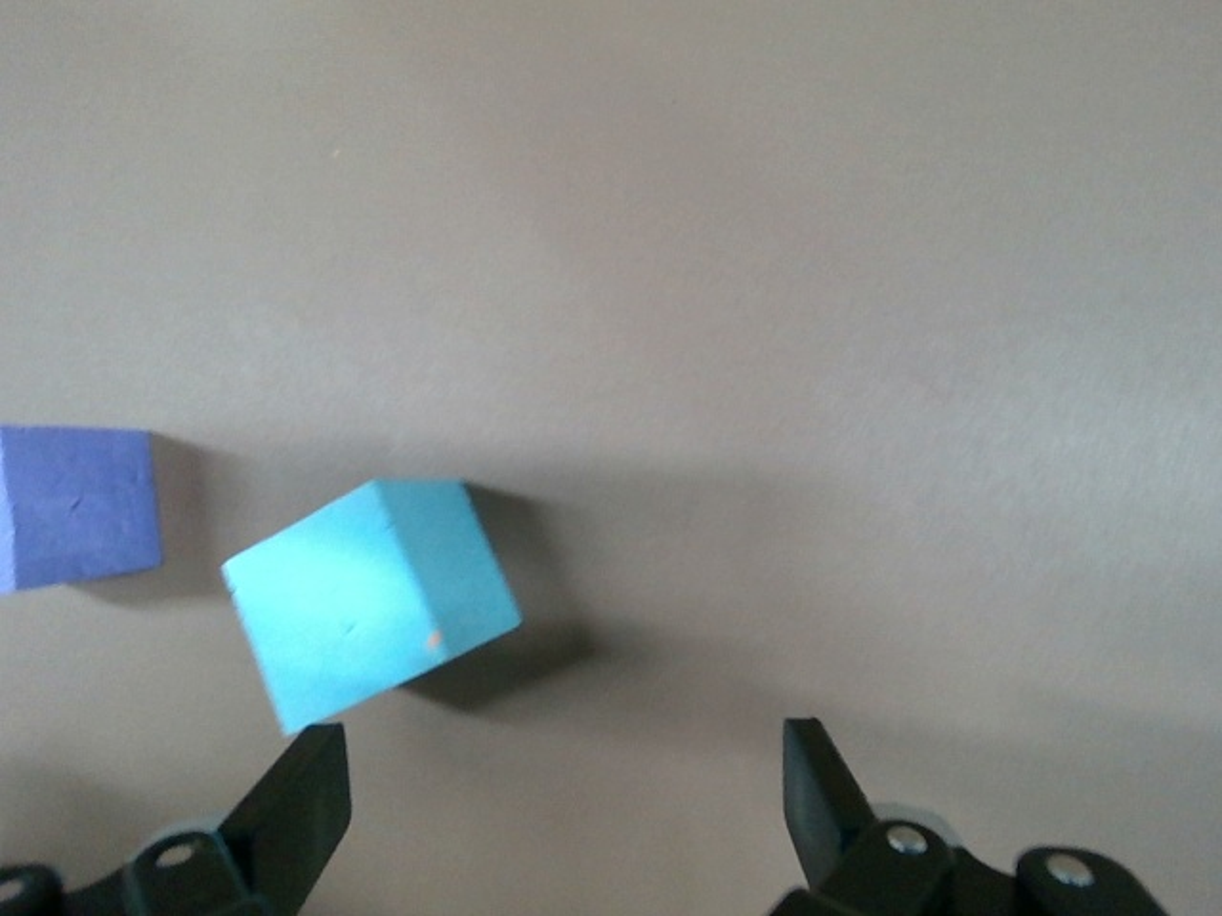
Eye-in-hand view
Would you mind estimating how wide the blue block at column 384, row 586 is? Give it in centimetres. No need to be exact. Roughly 6 centimetres.
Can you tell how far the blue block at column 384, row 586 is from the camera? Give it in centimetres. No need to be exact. About 22 centimetres.
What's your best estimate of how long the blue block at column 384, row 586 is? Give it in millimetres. Somewhere around 83 millimetres.
